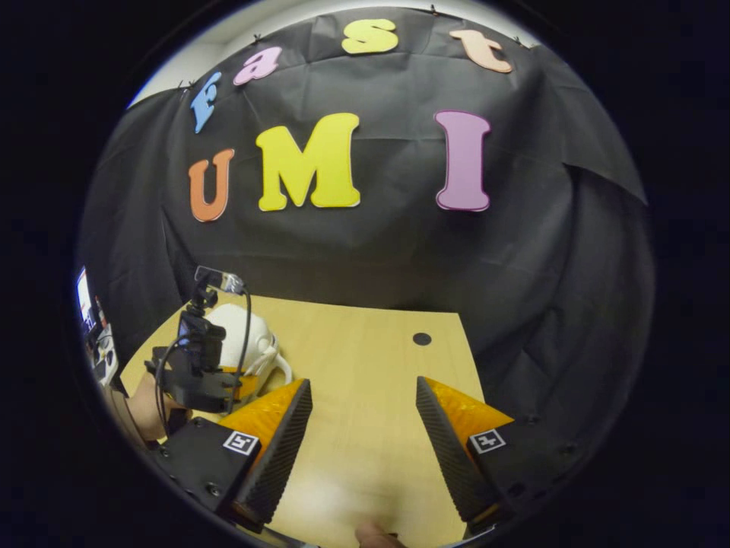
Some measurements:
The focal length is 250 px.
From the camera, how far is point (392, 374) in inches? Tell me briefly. Somewhere near 22.3 in.
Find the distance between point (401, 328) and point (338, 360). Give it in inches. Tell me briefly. Roughly 10.0 in in a straight line.
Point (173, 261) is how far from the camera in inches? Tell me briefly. Depth: 41.1 in.
